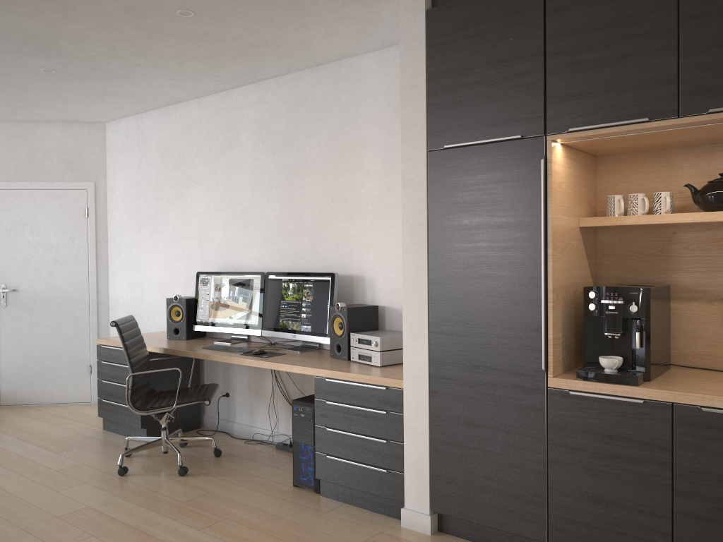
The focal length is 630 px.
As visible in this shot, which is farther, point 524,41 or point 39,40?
point 39,40

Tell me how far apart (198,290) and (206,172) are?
3.17ft

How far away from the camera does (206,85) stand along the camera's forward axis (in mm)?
4756

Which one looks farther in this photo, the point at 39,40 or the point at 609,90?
the point at 39,40

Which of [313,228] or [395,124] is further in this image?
[313,228]

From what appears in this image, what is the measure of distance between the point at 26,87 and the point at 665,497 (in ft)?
16.2

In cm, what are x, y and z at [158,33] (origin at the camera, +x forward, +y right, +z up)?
(365, -118, 138)

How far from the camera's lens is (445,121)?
3.01m

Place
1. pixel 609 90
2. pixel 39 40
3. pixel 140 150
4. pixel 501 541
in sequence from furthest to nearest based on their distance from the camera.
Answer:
1. pixel 140 150
2. pixel 39 40
3. pixel 501 541
4. pixel 609 90

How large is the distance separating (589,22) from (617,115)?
409mm

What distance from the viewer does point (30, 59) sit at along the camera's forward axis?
4.10 metres

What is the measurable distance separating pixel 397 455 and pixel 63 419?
356cm

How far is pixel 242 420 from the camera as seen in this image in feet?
16.0

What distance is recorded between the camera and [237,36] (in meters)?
3.71

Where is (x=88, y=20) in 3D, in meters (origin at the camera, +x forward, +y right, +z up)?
(3.44, -1.50, 1.38)

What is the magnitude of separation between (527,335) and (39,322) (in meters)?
4.97

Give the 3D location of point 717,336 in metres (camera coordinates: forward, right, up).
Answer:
(2.84, 1.61, -0.30)

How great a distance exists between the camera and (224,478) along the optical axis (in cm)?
394

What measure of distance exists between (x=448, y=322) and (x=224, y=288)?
226 cm

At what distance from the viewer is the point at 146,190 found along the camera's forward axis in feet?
18.4

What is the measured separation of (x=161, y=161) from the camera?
5.46 m

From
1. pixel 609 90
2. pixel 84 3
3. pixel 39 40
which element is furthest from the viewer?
pixel 39 40

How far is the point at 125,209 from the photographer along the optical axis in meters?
5.83
